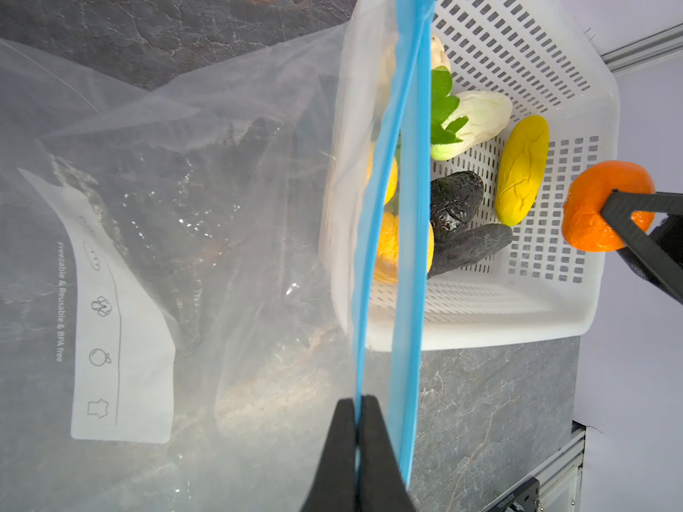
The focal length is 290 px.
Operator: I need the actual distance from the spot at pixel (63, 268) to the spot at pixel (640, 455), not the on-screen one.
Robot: 35.5 in.
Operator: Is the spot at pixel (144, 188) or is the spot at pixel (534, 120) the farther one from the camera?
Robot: The spot at pixel (534, 120).
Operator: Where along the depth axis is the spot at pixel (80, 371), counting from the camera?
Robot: 7.0 in.
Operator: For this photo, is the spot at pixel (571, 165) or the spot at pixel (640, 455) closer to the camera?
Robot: The spot at pixel (571, 165).
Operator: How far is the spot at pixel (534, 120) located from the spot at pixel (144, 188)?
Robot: 15.7 in.
